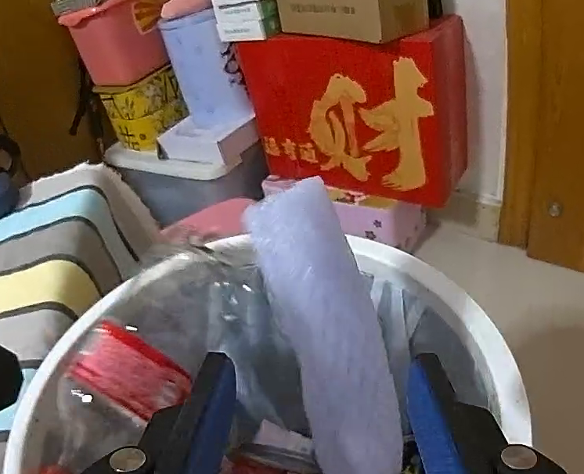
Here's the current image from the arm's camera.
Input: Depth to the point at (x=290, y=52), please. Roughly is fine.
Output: The depth is 78 centimetres.
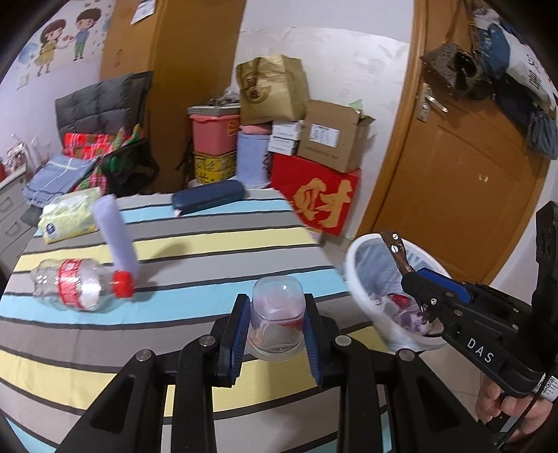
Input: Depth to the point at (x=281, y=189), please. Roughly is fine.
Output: The depth is 97 centimetres.
